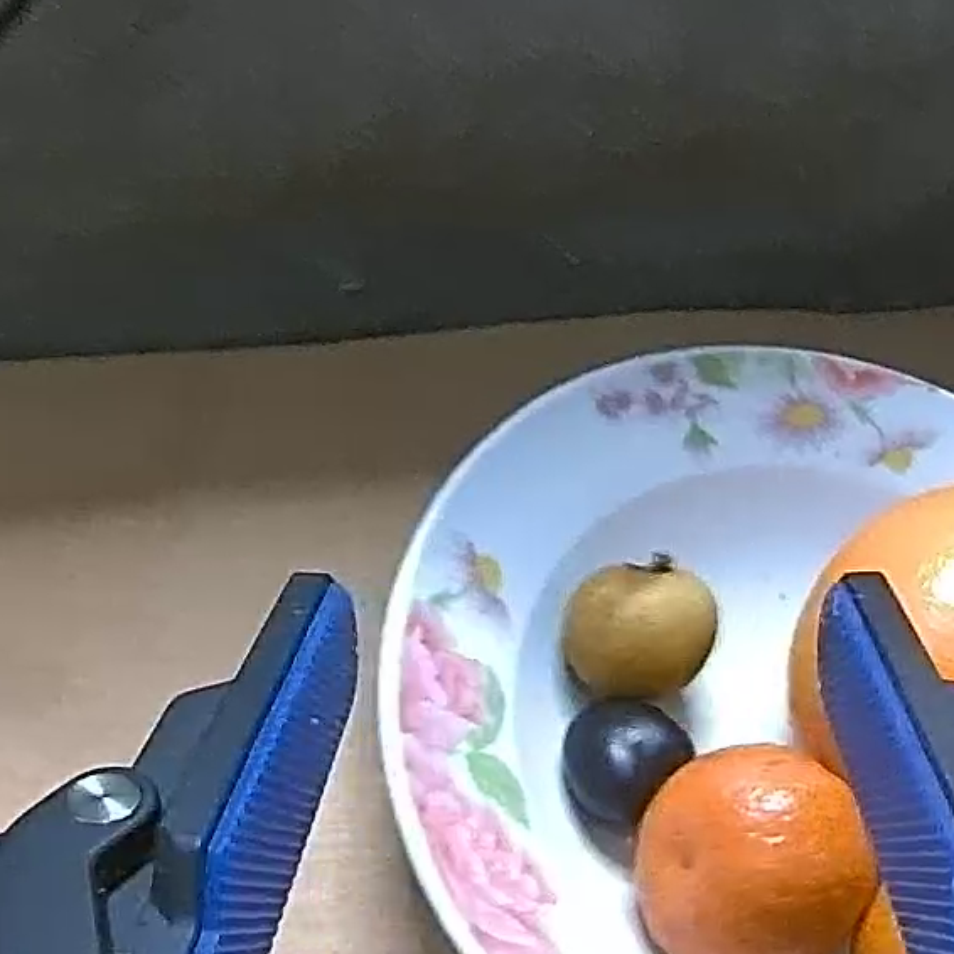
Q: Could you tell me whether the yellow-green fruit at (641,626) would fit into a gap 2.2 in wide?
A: Yes
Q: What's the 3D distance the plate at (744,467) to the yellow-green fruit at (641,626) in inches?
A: About 2.3 in
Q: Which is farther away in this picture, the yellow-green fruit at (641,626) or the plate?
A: The plate
